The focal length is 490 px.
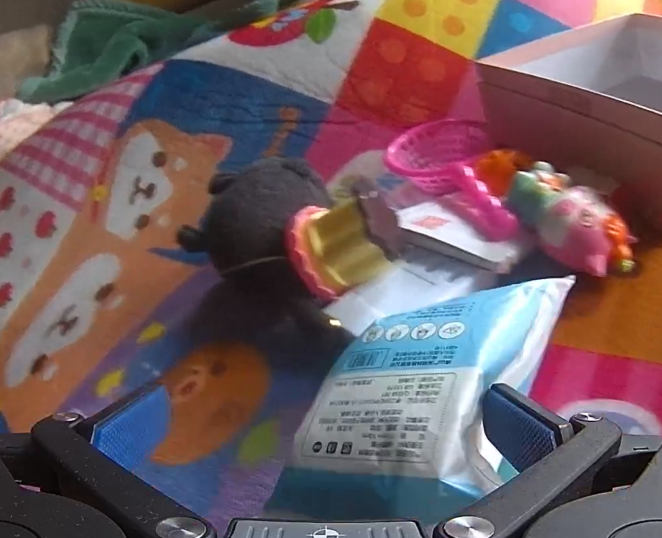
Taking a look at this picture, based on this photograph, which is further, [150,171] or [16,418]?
[150,171]

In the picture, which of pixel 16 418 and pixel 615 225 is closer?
pixel 615 225

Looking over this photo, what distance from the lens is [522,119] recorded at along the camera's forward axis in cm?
31.4

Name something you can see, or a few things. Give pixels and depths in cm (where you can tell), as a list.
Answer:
- gold-and-pink toy (343,248): 24.4 cm
- white packet (448,236): 24.6 cm
- pink animal toy (577,228): 20.6 cm
- pink net basket (431,154)
- black plush (264,216): 27.1 cm
- blue-and-white pouch (422,381)

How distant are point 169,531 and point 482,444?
9.5 cm

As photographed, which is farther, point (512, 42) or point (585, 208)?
point (512, 42)

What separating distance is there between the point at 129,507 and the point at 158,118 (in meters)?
0.45

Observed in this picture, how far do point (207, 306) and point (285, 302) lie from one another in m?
0.08

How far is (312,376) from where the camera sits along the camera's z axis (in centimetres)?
23.7

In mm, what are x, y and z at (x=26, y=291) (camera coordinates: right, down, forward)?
(-310, 23, 431)

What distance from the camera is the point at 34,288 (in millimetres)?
432

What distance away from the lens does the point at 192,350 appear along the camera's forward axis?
0.937 feet

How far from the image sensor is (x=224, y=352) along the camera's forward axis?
0.28m

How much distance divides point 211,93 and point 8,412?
1.117 feet

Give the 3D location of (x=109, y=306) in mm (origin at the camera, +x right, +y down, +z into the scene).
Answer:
(-183, 31, 376)

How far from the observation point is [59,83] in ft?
2.32

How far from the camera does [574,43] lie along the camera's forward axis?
359mm

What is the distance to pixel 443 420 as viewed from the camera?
12.8cm
